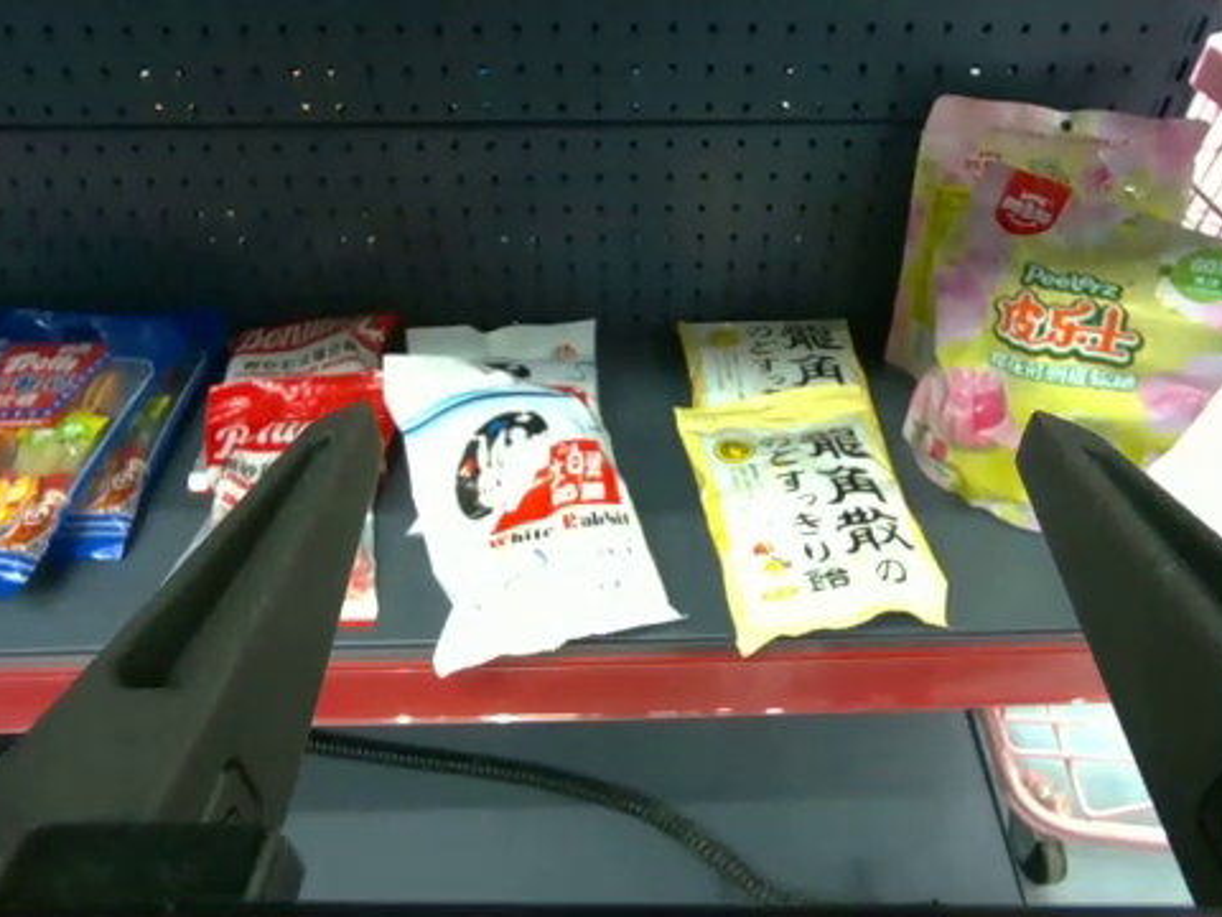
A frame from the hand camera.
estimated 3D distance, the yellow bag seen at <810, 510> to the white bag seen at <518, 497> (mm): 168
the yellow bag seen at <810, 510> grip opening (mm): 114
